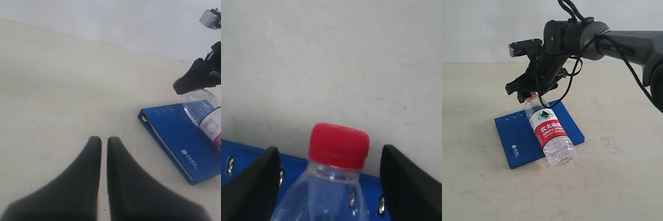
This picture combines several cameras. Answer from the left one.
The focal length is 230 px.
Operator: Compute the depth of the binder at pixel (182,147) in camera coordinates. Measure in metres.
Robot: about 0.389 metres
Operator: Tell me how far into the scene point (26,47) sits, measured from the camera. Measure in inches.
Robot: about 21.0 inches
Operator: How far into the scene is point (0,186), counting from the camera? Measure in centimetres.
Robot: about 26.9 centimetres
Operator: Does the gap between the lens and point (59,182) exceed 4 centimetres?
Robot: yes
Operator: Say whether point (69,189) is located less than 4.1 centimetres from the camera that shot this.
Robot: no
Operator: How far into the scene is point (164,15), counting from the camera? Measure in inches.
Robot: about 24.6 inches
